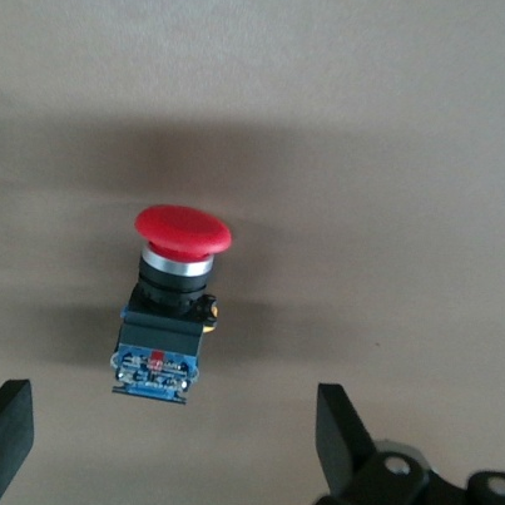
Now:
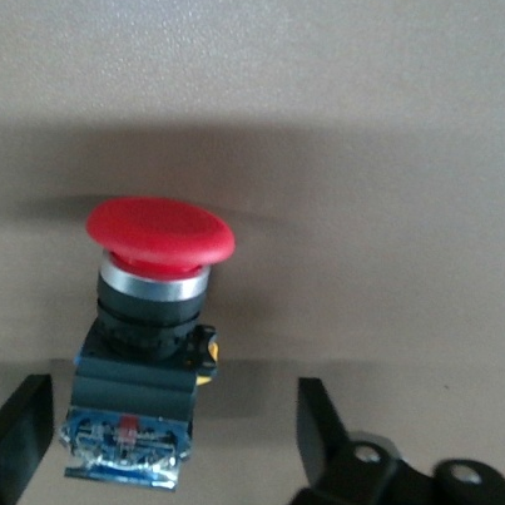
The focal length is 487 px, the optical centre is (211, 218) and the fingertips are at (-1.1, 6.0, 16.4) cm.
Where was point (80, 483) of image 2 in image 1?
[122, 396]
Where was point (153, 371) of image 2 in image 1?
[175, 322]
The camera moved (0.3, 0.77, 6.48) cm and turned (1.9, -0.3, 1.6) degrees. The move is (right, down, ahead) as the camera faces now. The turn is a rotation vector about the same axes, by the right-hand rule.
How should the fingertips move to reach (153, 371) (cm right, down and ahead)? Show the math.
Same point in image 1: (175, 322)
Lens distortion: small
Without the rotation = (175, 322) rotated by (-1.9, 0.3, -1.6) degrees = (180, 340)
Shift in y = 340 - 371 = -31 px
Pixels from centre = 340 - 218 = 122 px
Depth = (focal length × move down - pixels from centre × move ahead) / shift = (487 × 0.77 - 122 × 6.48) / (-31) = (374.99 - 790.56) / (-31) = -415.57 / (-31) = 13.4 cm
Right of the camera = (x - centre x) × depth / focal length = (153 - 211) × 13.4 / 487 = -1.6 cm
Down from the camera = (y - centre y) × depth / focal length = (371 - 218) × 13.4 / 487 = 4.2 cm
From the fingertips = (right, down, depth) - fingertips = (-1.6, 4.2, 13.4) - (-1.1, 6.0, 16.4) = (-0.5, -1.8, -3.0) cm
Would closing now pinch that exact spot? no
